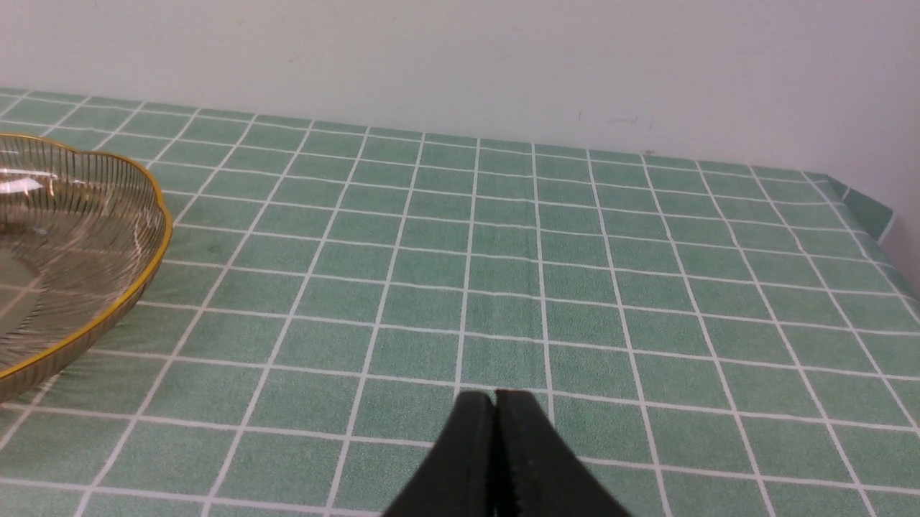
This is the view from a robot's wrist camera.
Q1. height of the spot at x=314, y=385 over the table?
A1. 0.0 centimetres

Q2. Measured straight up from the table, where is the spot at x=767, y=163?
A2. 0.0 centimetres

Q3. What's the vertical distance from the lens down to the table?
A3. 22.4 centimetres

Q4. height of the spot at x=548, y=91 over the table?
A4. 4.4 centimetres

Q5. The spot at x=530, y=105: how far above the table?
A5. 3.1 centimetres

